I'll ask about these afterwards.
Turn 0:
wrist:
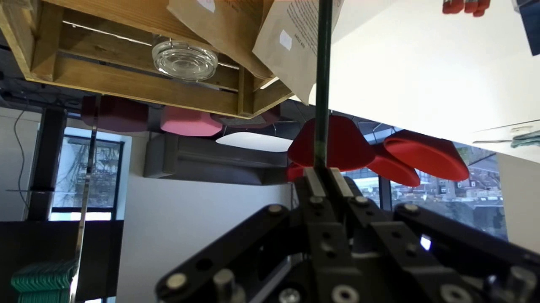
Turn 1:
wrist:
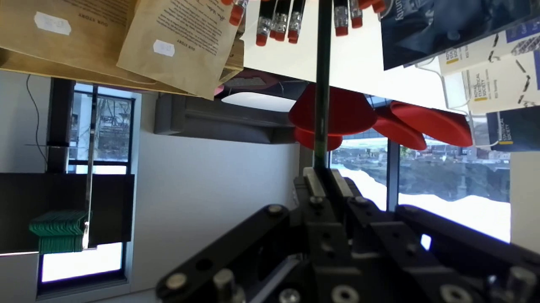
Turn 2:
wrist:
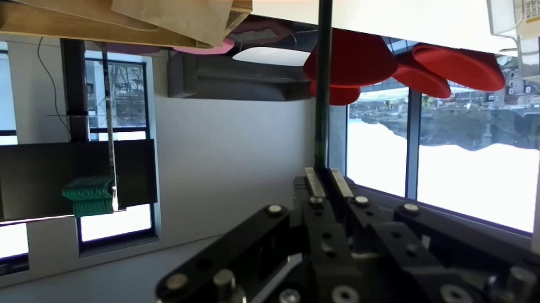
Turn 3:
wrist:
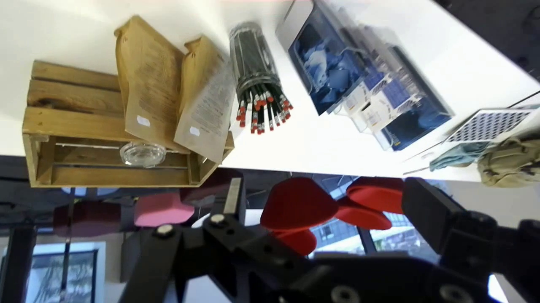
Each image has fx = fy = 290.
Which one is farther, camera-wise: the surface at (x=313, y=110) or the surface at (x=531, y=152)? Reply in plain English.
Probably the surface at (x=531, y=152).
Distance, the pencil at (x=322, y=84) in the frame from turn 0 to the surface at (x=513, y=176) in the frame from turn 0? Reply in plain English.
About 358 centimetres.
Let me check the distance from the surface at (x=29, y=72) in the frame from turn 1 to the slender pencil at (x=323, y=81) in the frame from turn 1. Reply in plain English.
They're about 52 centimetres apart.
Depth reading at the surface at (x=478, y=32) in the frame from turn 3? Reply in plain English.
181 centimetres.
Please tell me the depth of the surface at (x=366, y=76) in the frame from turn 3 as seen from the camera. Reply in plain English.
Depth: 42 centimetres.
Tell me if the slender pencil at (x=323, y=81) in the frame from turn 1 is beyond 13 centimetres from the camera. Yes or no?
yes
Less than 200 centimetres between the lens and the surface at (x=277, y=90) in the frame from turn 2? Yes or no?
no
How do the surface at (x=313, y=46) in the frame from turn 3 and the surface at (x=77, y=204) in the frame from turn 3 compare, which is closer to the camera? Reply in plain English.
That would be the surface at (x=313, y=46) in the frame from turn 3.
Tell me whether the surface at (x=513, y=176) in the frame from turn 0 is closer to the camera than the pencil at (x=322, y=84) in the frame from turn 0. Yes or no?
no
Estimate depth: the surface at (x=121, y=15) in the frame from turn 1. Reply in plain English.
The camera is 27 centimetres from the surface at (x=121, y=15) in the frame from turn 1.
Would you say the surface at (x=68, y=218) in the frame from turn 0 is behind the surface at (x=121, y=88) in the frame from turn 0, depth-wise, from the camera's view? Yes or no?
yes
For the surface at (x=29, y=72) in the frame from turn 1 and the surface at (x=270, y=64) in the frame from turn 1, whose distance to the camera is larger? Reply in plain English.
My answer is the surface at (x=270, y=64) in the frame from turn 1.
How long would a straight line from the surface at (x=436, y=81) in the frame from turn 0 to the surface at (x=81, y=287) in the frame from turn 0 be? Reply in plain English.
Looks like 307 centimetres.
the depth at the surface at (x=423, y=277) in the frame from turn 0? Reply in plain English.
Depth: 8 centimetres.
